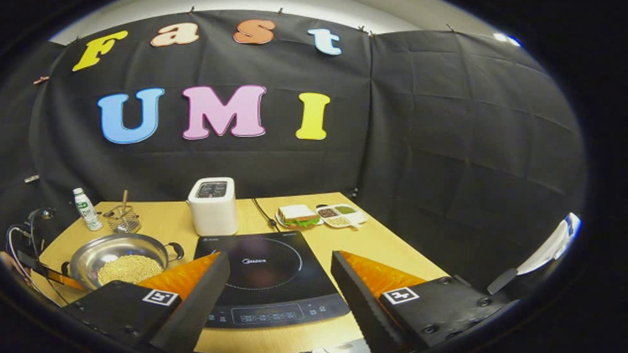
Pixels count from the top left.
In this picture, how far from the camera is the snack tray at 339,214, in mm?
Estimated at 693 millimetres.
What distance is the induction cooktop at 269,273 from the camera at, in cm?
34.2 centimetres or so.
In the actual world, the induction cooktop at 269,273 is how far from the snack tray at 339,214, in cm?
About 40.0 centimetres, straight-line.
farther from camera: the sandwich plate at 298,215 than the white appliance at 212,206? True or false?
true
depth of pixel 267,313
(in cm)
It's 23.8 centimetres away.
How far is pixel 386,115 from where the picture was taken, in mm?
It's 1035 millimetres away.
